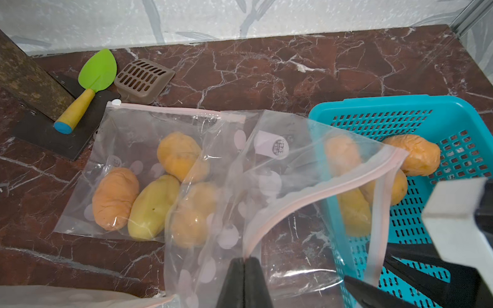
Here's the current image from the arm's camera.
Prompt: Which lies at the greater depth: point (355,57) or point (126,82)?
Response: point (355,57)

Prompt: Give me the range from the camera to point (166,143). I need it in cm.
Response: 32.8

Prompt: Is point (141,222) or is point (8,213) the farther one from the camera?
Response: point (8,213)

